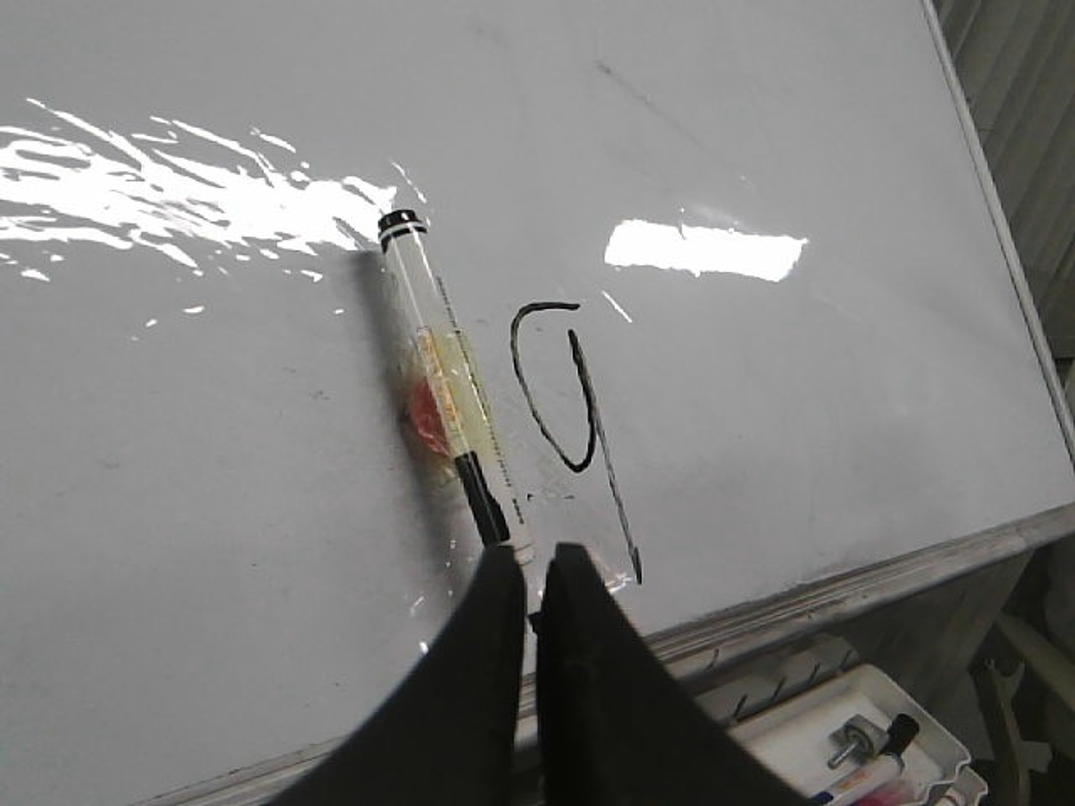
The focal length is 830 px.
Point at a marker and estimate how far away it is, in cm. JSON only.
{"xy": [442, 351], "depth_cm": 25.4}
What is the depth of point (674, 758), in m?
0.067
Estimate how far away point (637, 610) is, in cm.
29.5
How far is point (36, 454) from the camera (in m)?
0.196
